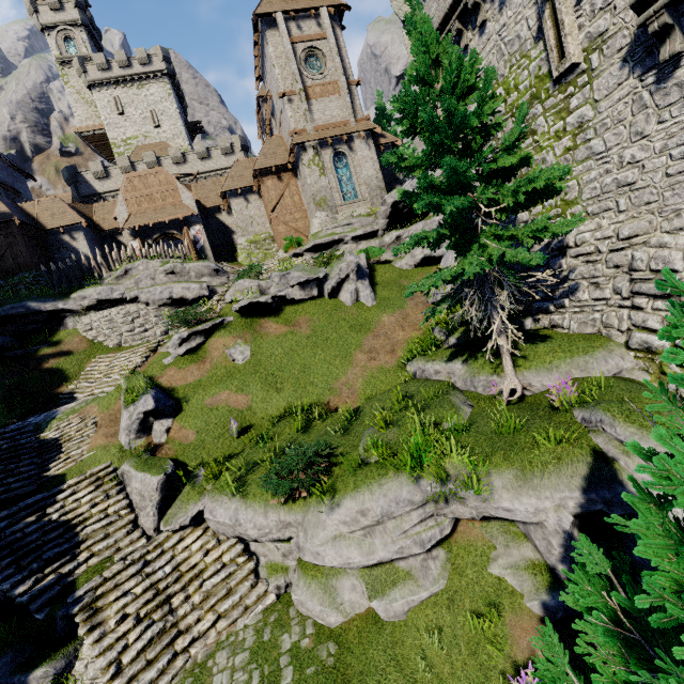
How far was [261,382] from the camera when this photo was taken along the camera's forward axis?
15070 millimetres

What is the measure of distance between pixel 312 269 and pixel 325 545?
14045 millimetres

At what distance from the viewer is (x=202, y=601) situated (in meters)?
9.09

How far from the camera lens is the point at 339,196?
26.5 metres

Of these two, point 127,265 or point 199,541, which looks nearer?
point 199,541

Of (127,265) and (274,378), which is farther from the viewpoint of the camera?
(127,265)

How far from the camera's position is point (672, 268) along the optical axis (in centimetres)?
768

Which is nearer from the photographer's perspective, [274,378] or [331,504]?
[331,504]

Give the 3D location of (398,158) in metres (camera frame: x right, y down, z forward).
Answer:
(1.49, -4.88, 9.10)

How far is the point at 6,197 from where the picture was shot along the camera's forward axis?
30672mm

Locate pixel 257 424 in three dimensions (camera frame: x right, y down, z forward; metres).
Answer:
(-3.44, 3.36, 13.86)

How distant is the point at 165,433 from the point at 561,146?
16.7 m

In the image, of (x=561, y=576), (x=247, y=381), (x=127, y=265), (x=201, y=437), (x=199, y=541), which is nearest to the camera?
(x=561, y=576)

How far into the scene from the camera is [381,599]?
702cm

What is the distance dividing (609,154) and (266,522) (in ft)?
42.5

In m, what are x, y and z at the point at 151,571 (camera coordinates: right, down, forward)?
(-5.42, 6.51, 9.71)

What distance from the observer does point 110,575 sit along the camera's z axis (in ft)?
31.2

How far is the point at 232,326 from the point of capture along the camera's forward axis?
17438 mm

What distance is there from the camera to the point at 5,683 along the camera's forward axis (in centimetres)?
786

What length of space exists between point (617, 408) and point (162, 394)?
15.3 metres

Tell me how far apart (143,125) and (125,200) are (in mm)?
26329

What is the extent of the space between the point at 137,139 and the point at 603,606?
198 feet

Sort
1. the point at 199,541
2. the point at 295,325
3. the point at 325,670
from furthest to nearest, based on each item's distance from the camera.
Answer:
the point at 295,325 → the point at 199,541 → the point at 325,670
